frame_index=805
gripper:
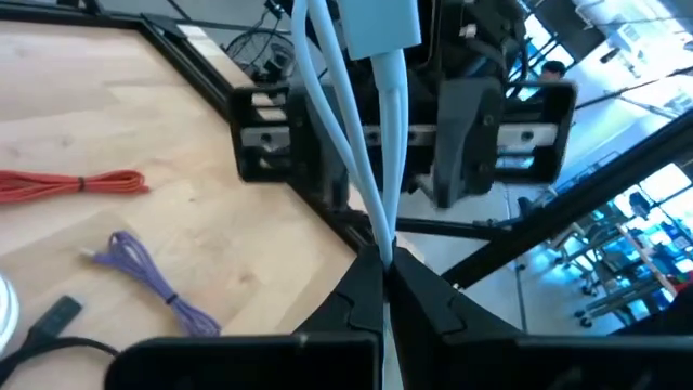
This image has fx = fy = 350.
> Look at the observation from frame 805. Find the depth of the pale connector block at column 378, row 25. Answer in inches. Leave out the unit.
3.2
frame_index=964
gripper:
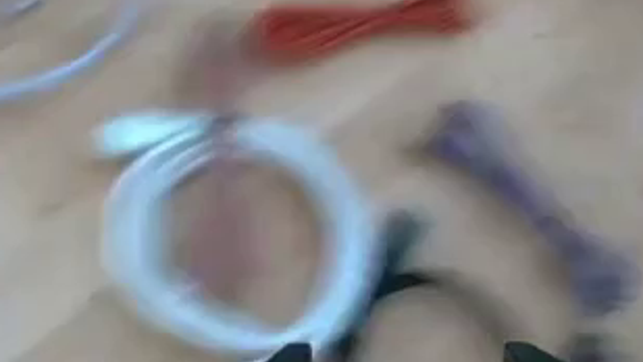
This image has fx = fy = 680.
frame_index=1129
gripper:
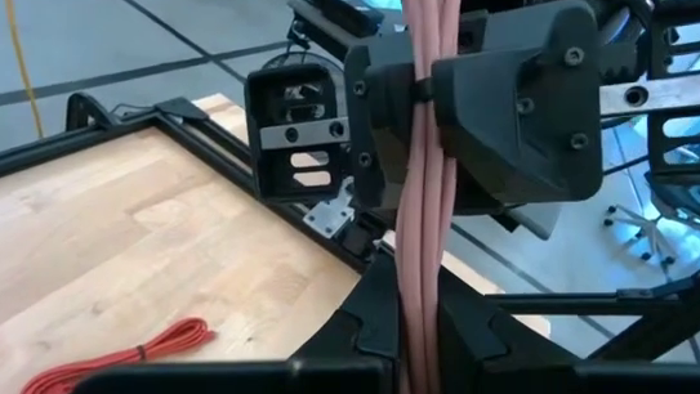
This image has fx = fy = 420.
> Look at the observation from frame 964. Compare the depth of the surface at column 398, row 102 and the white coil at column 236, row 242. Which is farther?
surface at column 398, row 102
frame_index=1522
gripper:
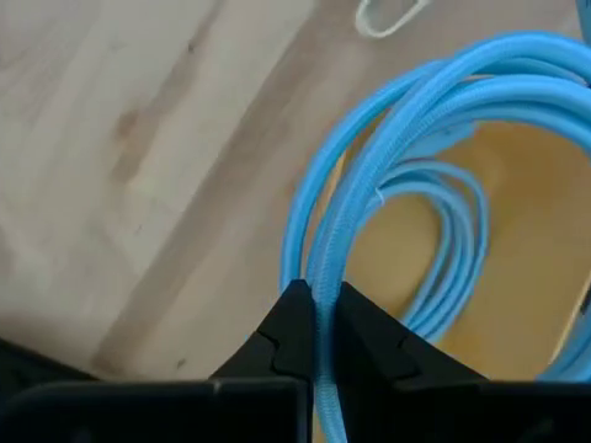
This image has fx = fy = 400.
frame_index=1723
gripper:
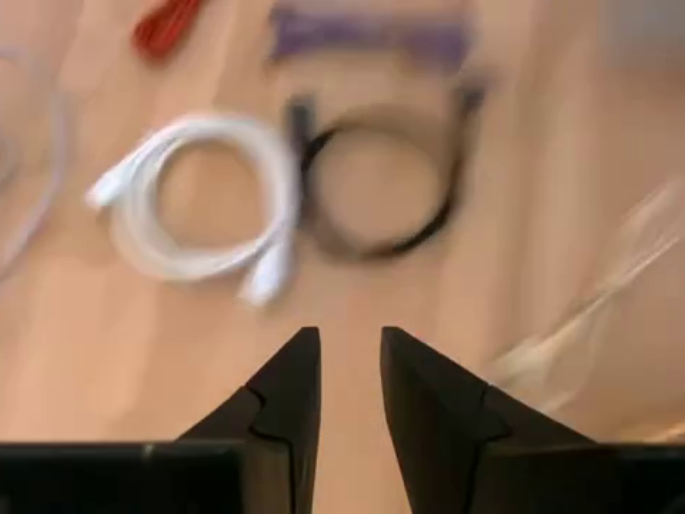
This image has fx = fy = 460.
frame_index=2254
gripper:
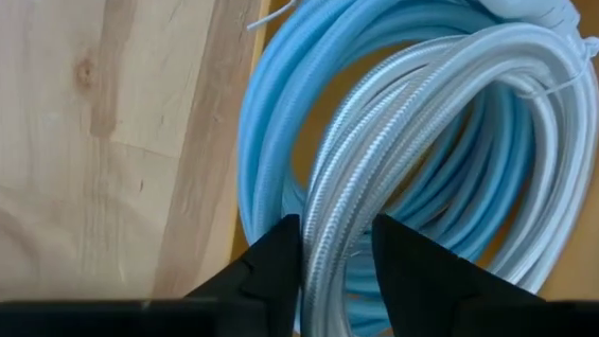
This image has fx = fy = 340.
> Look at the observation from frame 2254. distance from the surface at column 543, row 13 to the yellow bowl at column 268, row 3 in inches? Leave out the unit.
4.3
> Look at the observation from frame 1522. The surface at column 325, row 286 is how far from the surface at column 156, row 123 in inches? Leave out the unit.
7.0
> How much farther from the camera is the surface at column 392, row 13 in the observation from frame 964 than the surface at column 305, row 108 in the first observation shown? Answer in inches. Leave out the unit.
10.5
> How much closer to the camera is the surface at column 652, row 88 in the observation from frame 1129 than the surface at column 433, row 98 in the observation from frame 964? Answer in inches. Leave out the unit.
12.1
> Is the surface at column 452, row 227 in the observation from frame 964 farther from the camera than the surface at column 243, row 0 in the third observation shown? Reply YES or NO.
NO
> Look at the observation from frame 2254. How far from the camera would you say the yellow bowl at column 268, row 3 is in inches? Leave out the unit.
6.2
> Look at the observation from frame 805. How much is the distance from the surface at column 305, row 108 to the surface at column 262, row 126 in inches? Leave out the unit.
1.6
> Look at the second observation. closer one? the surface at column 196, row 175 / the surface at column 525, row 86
surface at column 196, row 175
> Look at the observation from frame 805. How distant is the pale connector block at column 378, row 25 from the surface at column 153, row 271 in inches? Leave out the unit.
14.7
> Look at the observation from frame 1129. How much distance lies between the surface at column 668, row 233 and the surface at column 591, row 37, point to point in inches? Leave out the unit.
152.9
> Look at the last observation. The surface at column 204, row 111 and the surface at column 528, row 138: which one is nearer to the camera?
surface at column 528, row 138
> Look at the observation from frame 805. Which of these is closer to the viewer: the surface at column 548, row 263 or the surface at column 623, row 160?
surface at column 623, row 160
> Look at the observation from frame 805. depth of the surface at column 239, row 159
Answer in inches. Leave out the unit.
8.3
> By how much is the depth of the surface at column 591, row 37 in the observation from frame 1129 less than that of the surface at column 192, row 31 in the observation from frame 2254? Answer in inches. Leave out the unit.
1.8
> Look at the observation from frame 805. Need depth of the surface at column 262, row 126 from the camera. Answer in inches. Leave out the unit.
7.9
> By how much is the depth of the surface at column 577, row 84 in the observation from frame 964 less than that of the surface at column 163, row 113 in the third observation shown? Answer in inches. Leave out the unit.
7.3
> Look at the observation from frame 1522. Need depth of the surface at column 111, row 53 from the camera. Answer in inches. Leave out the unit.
8.6
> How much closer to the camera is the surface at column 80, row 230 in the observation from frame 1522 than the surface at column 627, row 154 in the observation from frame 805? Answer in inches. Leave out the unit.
9.4
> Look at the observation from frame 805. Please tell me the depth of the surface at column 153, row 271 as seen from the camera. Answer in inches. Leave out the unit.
14.4
